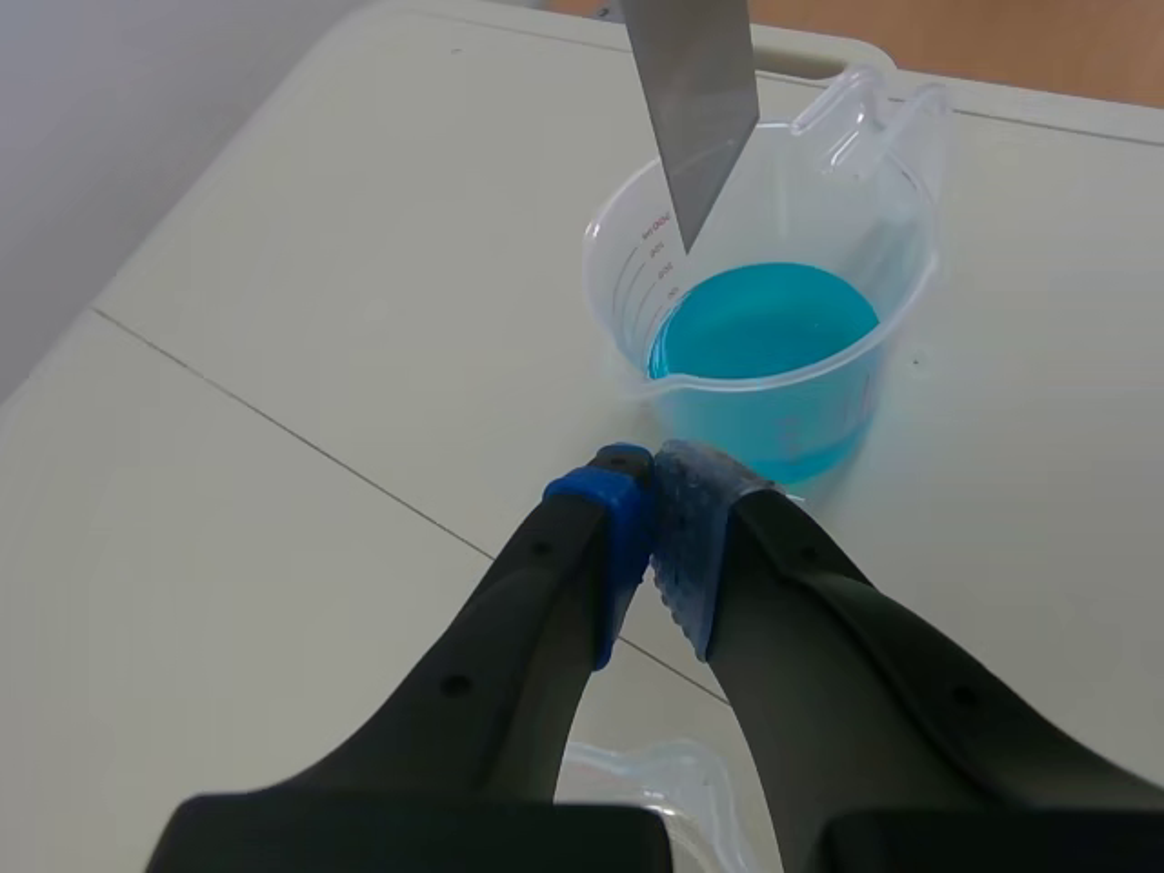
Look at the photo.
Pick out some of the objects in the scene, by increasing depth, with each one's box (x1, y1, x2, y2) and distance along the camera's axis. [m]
- clear plastic measuring cup: [584, 67, 949, 482], 0.223 m
- blue liquid: [647, 264, 878, 378], 0.268 m

